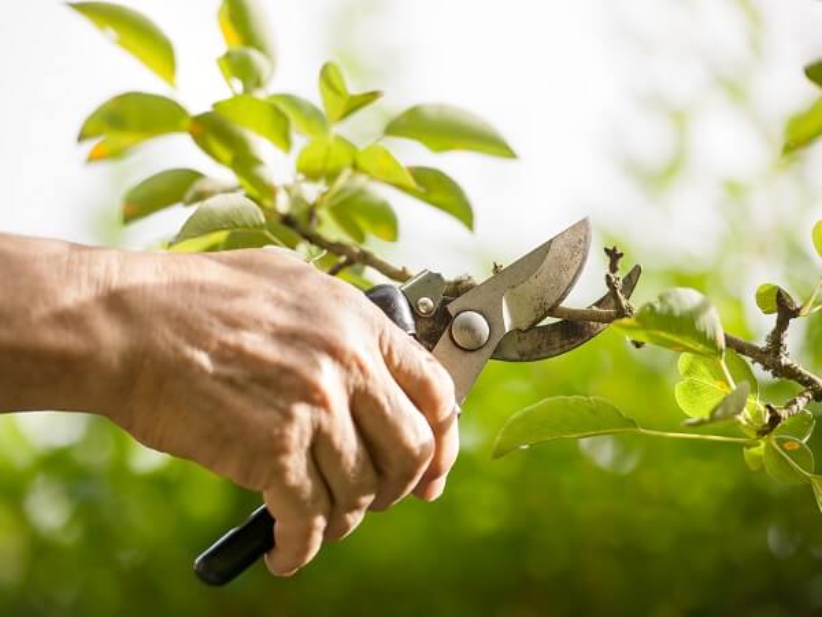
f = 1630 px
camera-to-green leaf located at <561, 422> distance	25.5 in
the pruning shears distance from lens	27.6 in
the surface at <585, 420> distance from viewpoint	25.5 in
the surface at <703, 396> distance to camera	26.4 in
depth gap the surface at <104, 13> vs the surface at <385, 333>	4.5 in
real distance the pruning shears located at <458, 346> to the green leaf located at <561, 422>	2.9 in
